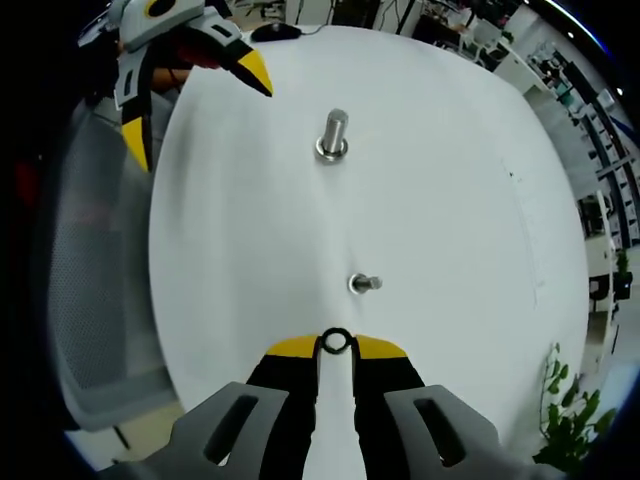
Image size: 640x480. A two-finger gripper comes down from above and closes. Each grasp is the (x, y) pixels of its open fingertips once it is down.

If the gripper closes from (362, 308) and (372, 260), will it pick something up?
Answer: Yes

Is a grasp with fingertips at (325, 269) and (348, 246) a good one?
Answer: No

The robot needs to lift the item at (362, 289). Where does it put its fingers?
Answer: [[363, 266], [365, 300]]

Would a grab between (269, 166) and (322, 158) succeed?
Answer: No

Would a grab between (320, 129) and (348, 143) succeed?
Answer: Yes

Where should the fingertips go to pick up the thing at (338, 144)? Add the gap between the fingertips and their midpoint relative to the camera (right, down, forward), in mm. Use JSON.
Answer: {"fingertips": [[313, 135], [353, 138]], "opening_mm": 41, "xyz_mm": [6, -109, 195]}

